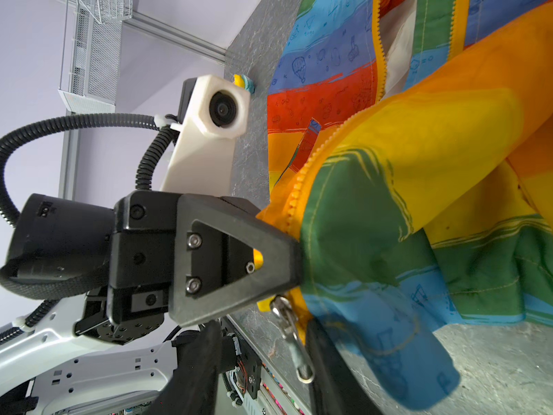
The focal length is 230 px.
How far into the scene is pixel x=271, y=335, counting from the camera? Approximately 0.420 m.
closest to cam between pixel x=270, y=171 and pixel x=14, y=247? Pixel x=14, y=247.
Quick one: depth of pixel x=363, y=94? Approximately 0.249 m.
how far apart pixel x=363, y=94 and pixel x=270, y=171 Approximately 0.167 m.
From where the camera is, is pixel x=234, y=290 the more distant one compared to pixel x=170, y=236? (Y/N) N.
